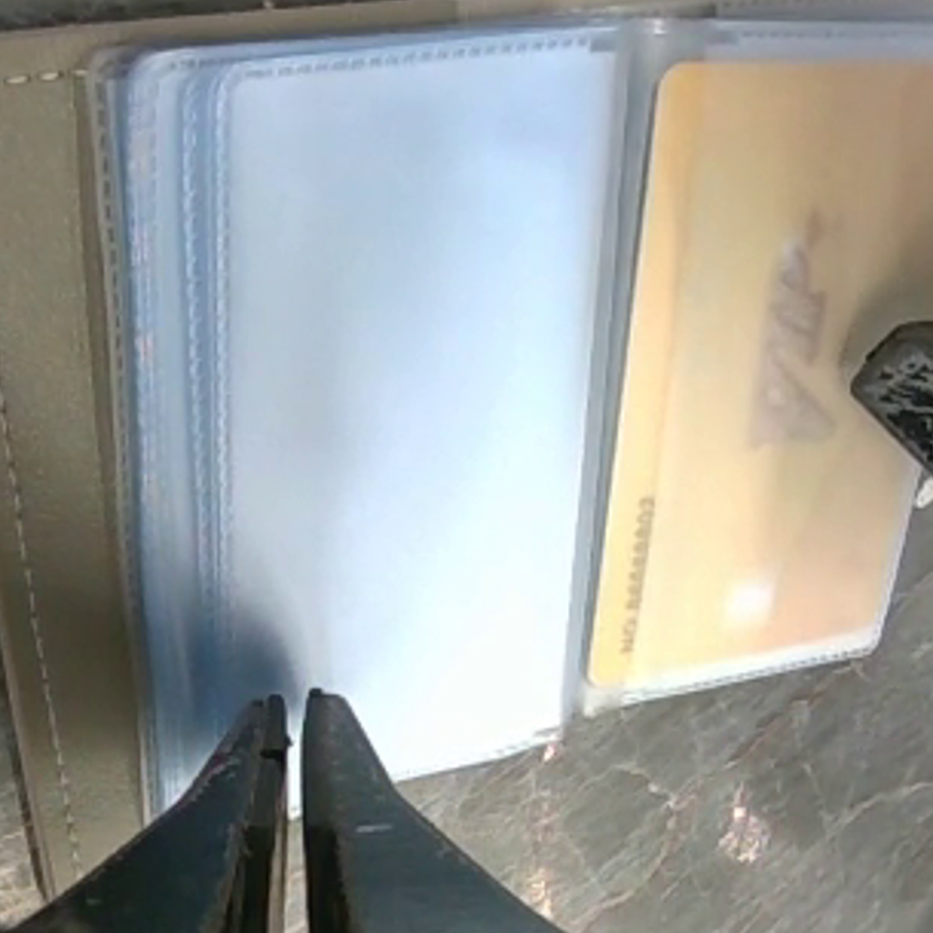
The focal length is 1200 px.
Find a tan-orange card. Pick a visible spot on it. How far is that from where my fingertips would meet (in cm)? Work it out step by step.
Where the fingertips would meet: pixel (289, 734), depth: about 14.9 cm
Tan-orange card: pixel (815, 188), depth: about 15.7 cm
Forward = object depth - fingertip depth = 15.7 - 14.9 = 0.8 cm
Right of the fingertips: about 6.9 cm
Down from the fingertips: about -7.1 cm
Total distance = sqrt(forward^2 + right^2 + down^2) = sqrt(0.8^2 + 6.9^2 + (-7.1)^2) = 9.9 cm
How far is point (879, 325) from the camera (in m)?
0.17
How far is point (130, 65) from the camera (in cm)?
11.1
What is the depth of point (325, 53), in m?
0.12
